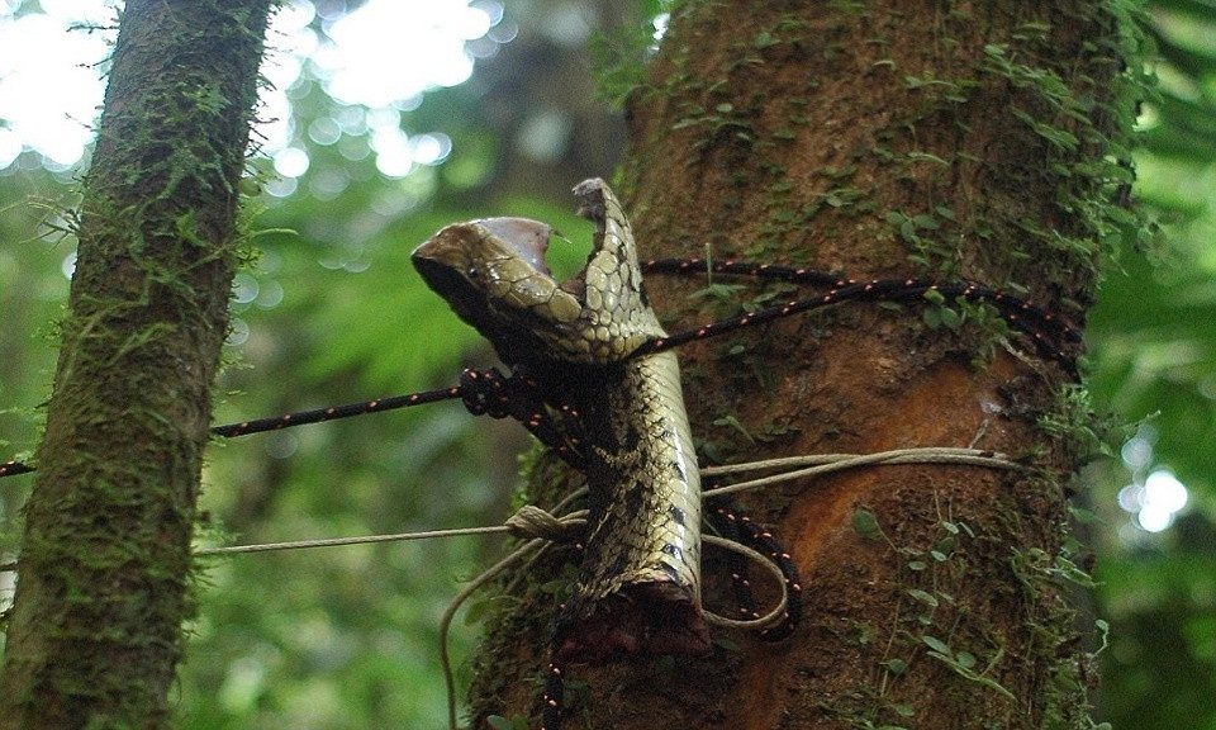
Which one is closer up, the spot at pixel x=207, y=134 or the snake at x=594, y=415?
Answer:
The closer one is the spot at pixel x=207, y=134.
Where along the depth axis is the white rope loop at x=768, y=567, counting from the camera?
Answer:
71.0 cm, roughly.
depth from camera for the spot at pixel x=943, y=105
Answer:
Close to 79.6 cm.
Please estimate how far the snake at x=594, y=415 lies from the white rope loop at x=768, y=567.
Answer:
I get 8.9 cm.
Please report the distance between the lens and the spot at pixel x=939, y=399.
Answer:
It's about 75.1 cm away.
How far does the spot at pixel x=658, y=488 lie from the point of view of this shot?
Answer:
The depth is 69.4 cm.
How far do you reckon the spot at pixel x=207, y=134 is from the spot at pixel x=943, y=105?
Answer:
Approximately 32.5 cm.
